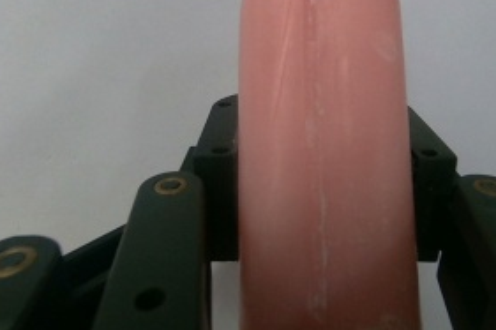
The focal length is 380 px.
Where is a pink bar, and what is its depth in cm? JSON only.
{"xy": [327, 207], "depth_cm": 6.8}
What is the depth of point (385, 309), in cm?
6.6
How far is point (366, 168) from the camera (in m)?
0.070
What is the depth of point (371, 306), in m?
0.065
